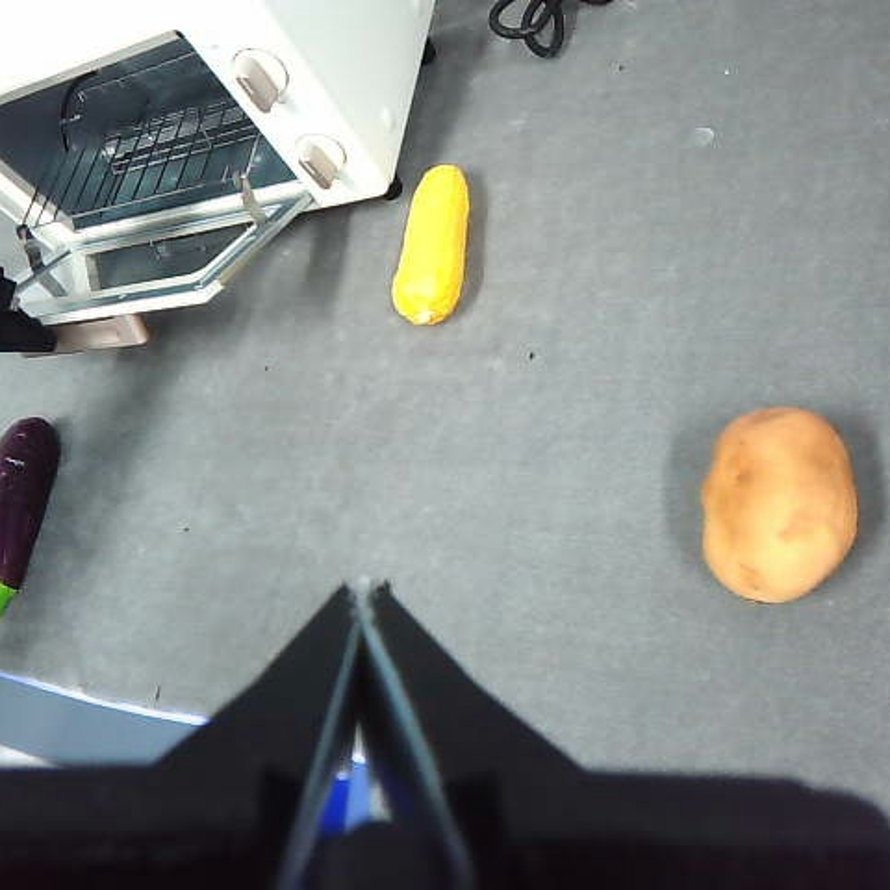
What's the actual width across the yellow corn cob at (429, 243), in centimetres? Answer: Approx. 4.5 centimetres.
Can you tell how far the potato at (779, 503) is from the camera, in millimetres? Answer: Approx. 364 millimetres.
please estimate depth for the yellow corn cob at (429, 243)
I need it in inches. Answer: Approx. 22.1 inches.
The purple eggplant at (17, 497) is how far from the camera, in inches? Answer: Approx. 26.4 inches.
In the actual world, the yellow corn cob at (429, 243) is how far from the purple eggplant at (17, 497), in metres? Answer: Approx. 0.383 metres.
